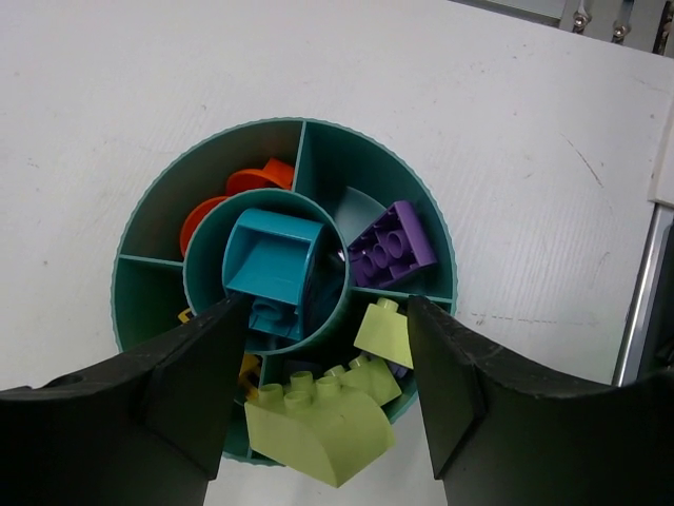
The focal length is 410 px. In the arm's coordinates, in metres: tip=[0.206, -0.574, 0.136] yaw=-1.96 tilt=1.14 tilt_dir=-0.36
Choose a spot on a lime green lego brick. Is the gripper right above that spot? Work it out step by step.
Lime green lego brick: at (329, 434)
Going straight down, the gripper lands at: (328, 309)
Error right in the picture: about 0.002 m
Error up in the picture: about -0.042 m
Picture right, in the arm's axes = (cos(yaw), sin(yaw)) = (cos(-1.96), sin(-1.96)) = (-0.379, -0.925)
Picture up, in the arm's axes = (-sin(yaw), cos(yaw)) = (0.925, -0.379)
Move = error right * picture right + error up * picture up = 0.002 * (-0.379, -0.925) + (-0.042) * (0.925, -0.379) = (-0.040, 0.014) m
Target = tip + move = (0.206, -0.574) + (-0.040, 0.014) = (0.166, -0.560) m
Distance to move = sqrt((-0.040)^2 + 0.014^2) = 0.042 m
Lined up (within 0.02 m)? 0.042 >= 0.02, so no
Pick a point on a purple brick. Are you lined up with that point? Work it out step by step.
Purple brick: at (392, 250)
Going straight down, the gripper lands at: (328, 309)
Error right in the picture: about 0.027 m
Error up in the picture: about 0.029 m
Picture right, in the arm's axes = (cos(yaw), sin(yaw)) = (cos(-1.96), sin(-1.96)) = (-0.379, -0.925)
Picture up, in the arm's axes = (-sin(yaw), cos(yaw)) = (0.925, -0.379)
Move = error right * picture right + error up * picture up = 0.027 * (-0.379, -0.925) + 0.029 * (0.925, -0.379) = (0.017, -0.036) m
Target = tip + move = (0.206, -0.574) + (0.017, -0.036) = (0.223, -0.610) m
Distance to move = sqrt(0.017^2 + (-0.036)^2) = 0.040 m
Lined up (within 0.02 m)? 0.040 >= 0.02, so no
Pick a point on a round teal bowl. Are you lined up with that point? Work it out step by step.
Round teal bowl: at (350, 178)
Going straight down, the gripper lands at: (328, 309)
Error right in the picture: about 0.008 m
Error up in the picture: about 0.079 m
Picture right, in the arm's axes = (cos(yaw), sin(yaw)) = (cos(-1.96), sin(-1.96)) = (-0.379, -0.925)
Picture up, in the arm's axes = (-sin(yaw), cos(yaw)) = (0.925, -0.379)
Move = error right * picture right + error up * picture up = 0.008 * (-0.379, -0.925) + 0.079 * (0.925, -0.379) = (0.070, -0.037) m
Target = tip + move = (0.206, -0.574) + (0.070, -0.037) = (0.276, -0.611) m
Distance to move = sqrt(0.070^2 + (-0.037)^2) = 0.079 m
Lined up (within 0.02 m)? 0.079 >= 0.02, so no
